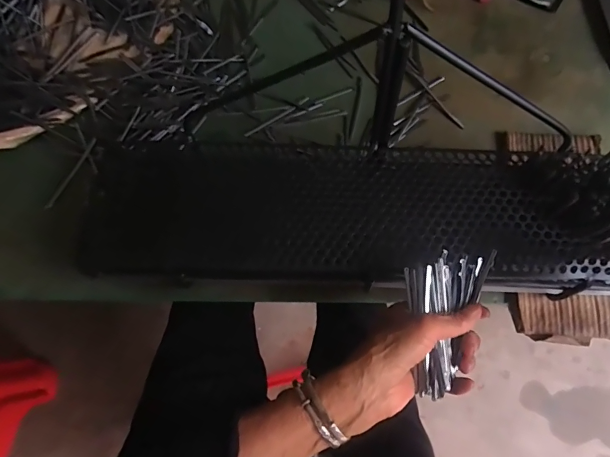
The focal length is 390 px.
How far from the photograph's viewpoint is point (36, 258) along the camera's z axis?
50.2cm

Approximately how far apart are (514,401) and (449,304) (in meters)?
0.812

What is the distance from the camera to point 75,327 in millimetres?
1105

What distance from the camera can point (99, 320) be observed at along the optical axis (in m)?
1.140

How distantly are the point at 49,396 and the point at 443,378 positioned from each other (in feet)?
3.385

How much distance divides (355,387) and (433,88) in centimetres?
41.1

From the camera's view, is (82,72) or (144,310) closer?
(82,72)

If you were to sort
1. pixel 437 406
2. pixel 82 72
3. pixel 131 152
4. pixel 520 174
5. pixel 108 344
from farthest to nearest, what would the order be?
1. pixel 108 344
2. pixel 437 406
3. pixel 82 72
4. pixel 131 152
5. pixel 520 174

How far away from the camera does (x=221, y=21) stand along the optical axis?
58.3 centimetres

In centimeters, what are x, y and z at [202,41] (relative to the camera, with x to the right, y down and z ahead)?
(-14.1, -26.3, 56.6)

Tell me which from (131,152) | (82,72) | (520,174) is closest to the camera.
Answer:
(520,174)

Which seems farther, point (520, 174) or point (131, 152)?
point (131, 152)

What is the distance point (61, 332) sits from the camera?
3.560ft

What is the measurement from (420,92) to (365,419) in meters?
0.423

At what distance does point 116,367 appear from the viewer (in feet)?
3.778

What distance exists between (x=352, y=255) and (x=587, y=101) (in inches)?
16.47

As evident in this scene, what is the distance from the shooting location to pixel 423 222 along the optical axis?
1.260 feet

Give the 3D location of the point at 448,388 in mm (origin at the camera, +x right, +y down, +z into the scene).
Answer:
(121, 134, 316)

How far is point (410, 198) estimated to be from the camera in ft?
1.298

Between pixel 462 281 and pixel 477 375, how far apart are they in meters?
0.745

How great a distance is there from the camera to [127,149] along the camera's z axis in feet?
1.653

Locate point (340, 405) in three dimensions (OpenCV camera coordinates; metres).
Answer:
(0.027, 0.131, 0.287)

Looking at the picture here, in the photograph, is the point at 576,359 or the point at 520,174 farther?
the point at 576,359
